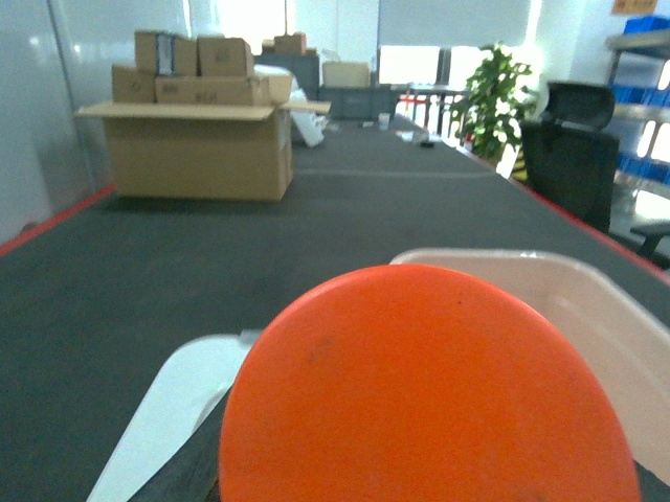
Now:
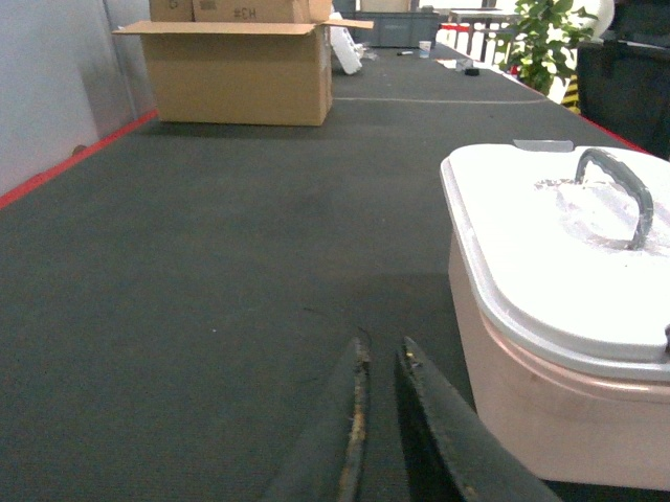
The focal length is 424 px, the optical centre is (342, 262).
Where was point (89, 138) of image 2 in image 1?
[41, 215]
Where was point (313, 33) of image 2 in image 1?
[271, 118]
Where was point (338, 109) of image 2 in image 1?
[299, 182]
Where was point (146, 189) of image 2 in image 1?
[94, 272]
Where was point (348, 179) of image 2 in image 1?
[303, 258]
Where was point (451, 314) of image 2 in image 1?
hidden
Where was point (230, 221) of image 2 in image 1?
[180, 307]
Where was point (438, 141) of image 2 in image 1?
[393, 217]
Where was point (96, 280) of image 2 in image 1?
[26, 382]
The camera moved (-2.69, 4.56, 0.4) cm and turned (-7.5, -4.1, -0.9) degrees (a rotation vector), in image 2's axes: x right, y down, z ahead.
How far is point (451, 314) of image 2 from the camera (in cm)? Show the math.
Same point in image 1: hidden, so can't triangulate
Depth ≈ 48.2 cm
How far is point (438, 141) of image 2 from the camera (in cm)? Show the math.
Same point in image 1: (393, 217)
Lens distortion: small
With the camera's turn undone = (393, 217) rotated by (7.5, 4.1, 0.9) degrees = (427, 160)
Parallax in y = 160 - 141 = 19 px
Pixels from centre = 160 - 262 = -102 px
Depth = (focal length × move down - pixels from centre × move ahead) / parallax = (424 × 4.56 - (-102) × 0.4) / 19 = (1933.44 - (-40.8)) / 19 = 1974.24 / 19 = 103.9 cm
